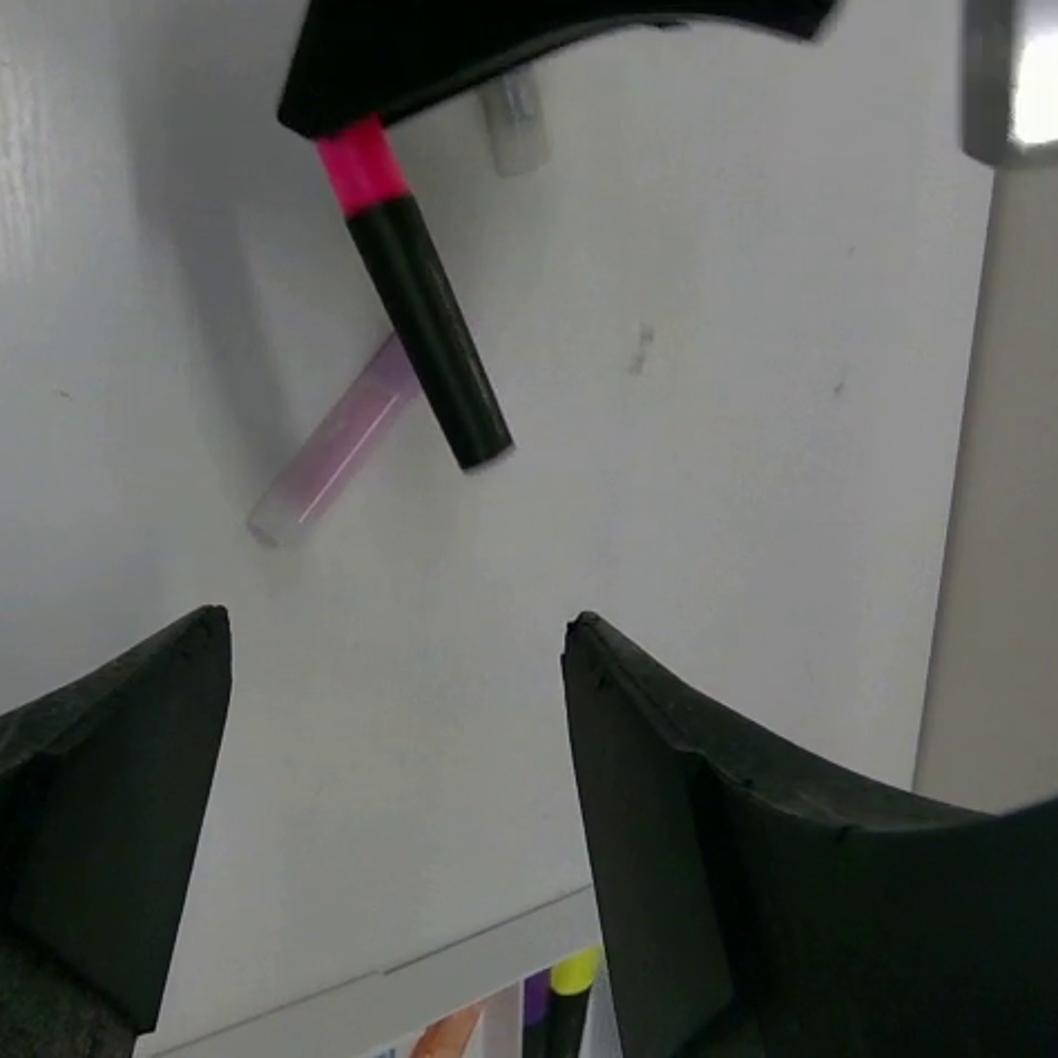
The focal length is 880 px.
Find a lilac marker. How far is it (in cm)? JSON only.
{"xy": [347, 438], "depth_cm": 35.2}
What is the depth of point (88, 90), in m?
0.292
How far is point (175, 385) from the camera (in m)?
0.326
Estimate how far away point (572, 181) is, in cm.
40.0
